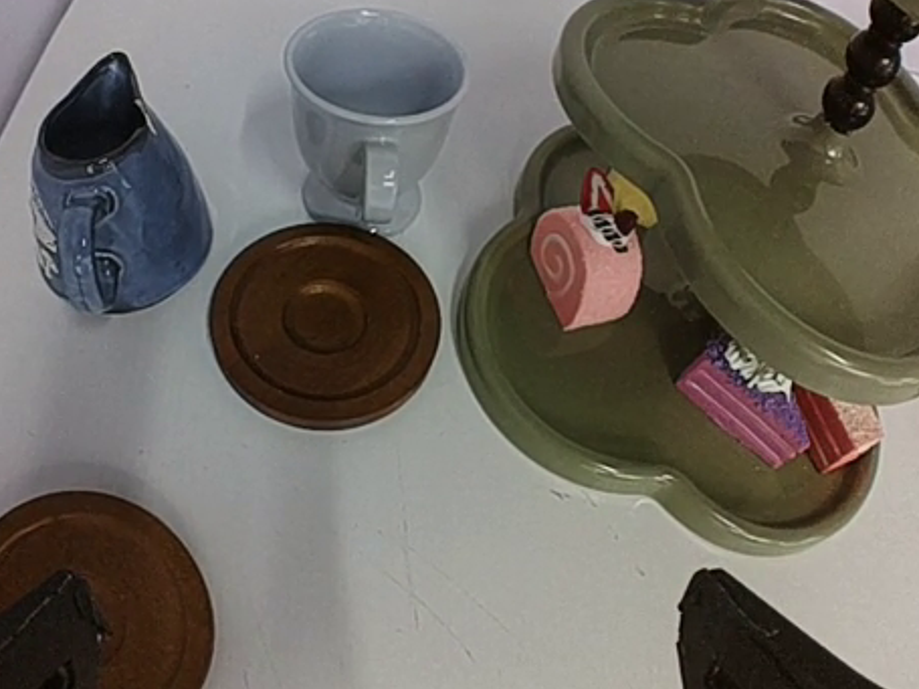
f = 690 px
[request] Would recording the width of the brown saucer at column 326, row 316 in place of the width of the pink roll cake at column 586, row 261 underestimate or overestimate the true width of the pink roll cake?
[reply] Overestimate
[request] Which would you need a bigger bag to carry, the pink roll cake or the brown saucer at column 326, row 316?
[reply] The brown saucer
